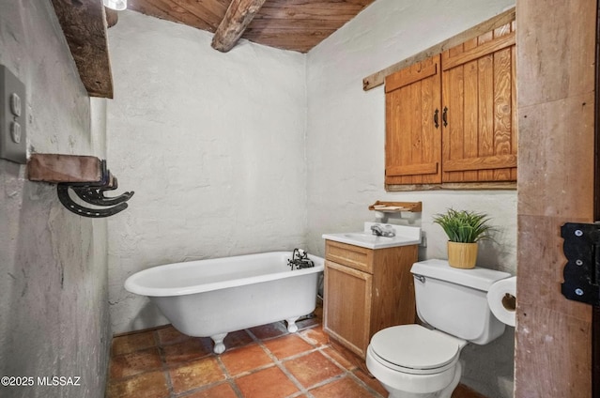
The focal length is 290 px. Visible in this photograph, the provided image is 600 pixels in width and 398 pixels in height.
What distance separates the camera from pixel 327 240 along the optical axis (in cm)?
233

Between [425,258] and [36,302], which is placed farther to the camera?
[425,258]

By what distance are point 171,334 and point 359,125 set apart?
97.2 inches

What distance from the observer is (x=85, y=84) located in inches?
50.1

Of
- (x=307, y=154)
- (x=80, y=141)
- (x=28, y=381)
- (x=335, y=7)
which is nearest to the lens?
(x=28, y=381)

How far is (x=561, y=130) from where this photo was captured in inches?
22.1

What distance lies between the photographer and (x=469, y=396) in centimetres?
175

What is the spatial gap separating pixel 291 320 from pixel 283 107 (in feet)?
7.29

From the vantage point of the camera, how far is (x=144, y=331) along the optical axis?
2554 mm

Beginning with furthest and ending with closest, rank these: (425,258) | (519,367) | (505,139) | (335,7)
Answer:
(335,7), (425,258), (505,139), (519,367)

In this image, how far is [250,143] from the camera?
3108mm

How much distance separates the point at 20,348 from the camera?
498 mm

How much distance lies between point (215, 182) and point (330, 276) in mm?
1466

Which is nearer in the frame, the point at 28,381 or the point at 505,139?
the point at 28,381

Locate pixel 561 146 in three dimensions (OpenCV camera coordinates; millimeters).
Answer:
(500, -100, 561)

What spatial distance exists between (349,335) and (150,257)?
1831 mm

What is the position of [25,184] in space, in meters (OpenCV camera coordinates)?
(-0.52, -0.03, 0.55)

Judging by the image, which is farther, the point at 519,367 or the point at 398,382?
the point at 398,382

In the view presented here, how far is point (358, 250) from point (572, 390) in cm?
146

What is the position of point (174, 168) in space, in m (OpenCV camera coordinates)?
(-1.17, -0.28, 2.73)

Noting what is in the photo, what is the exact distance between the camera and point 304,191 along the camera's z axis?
11.3 feet

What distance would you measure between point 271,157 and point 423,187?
66.5 inches

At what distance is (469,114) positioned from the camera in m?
1.81
